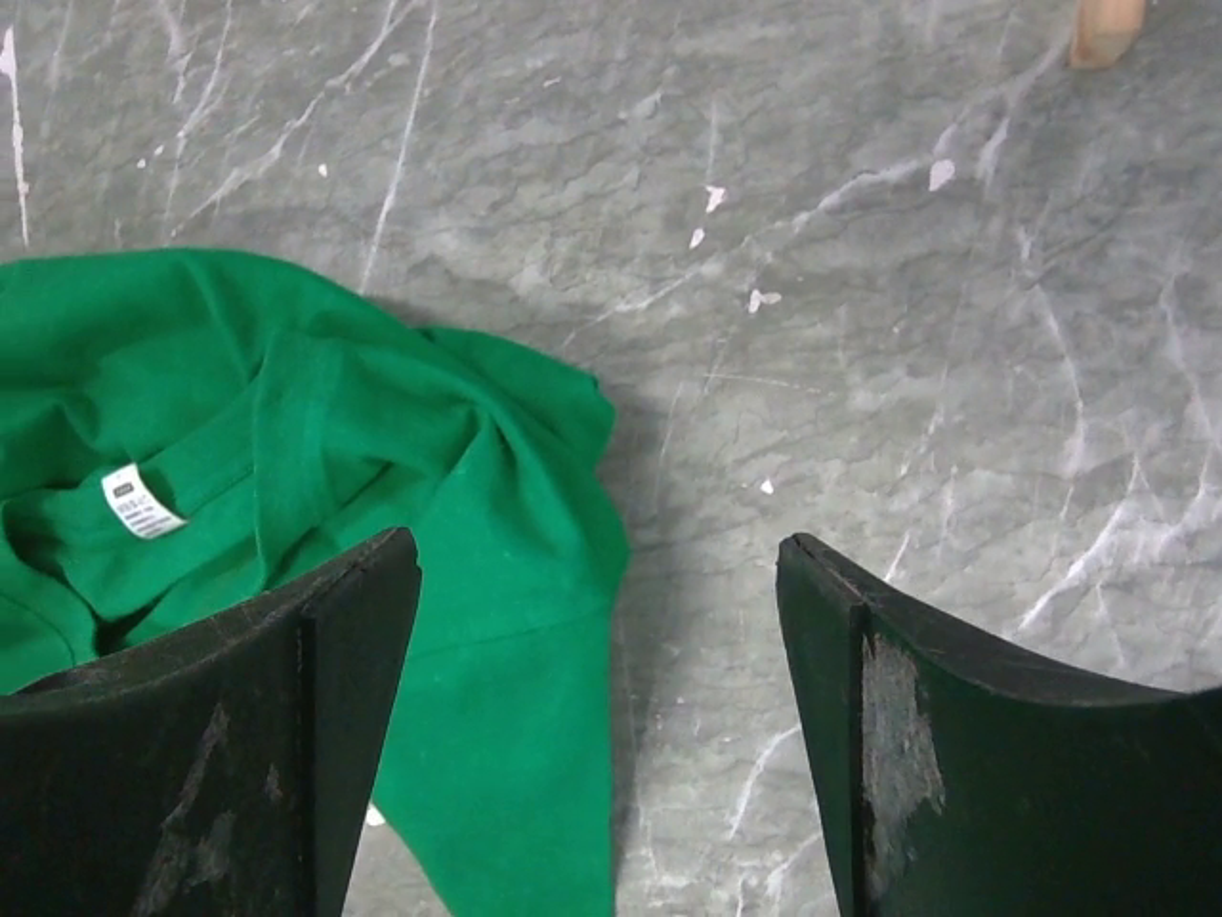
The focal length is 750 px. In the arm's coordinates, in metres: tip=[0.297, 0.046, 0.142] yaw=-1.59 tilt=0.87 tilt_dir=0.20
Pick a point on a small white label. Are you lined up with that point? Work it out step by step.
Small white label: at (128, 497)
Going straight down, the gripper lands at: (708, 486)
Gap right in the image ≈ -0.218 m
Gap up in the image ≈ -0.006 m
Image right, in the arm's axes = (cos(yaw), sin(yaw)) = (cos(-1.59), sin(-1.59)) = (-0.019, -1.000)
Image up, in the arm's axes = (-sin(yaw), cos(yaw)) = (1.000, -0.019)
Move = gap right × image right + gap up × image up = -0.218 × (-0.019, -1.000) + (-0.006) × (1.000, -0.019) = (-0.002, 0.218) m
Goal = tip + move = (0.297, 0.046) + (-0.002, 0.218) = (0.295, 0.264) m
Distance to move = √((-0.002)² + 0.218²) = 0.218 m
Lined up (within 0.02 m)? 0.218 ≥ 0.02, so no
